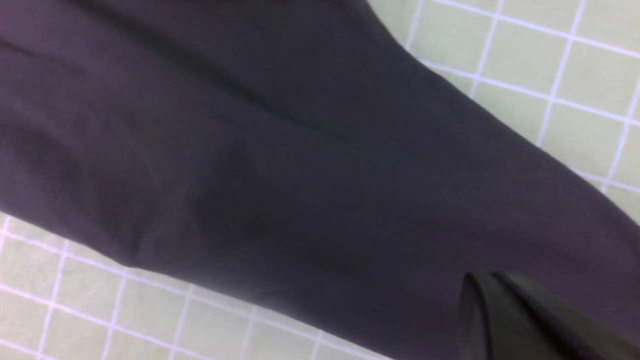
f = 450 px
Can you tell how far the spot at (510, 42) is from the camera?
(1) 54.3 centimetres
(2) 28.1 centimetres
2
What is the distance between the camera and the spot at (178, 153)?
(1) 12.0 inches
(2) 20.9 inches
1
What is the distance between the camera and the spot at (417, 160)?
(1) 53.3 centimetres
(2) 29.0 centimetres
2
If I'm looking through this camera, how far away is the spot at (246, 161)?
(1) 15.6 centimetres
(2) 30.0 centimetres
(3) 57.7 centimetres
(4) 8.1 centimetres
2
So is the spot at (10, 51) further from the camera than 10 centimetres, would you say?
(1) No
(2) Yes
2
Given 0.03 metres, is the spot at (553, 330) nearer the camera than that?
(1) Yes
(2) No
2
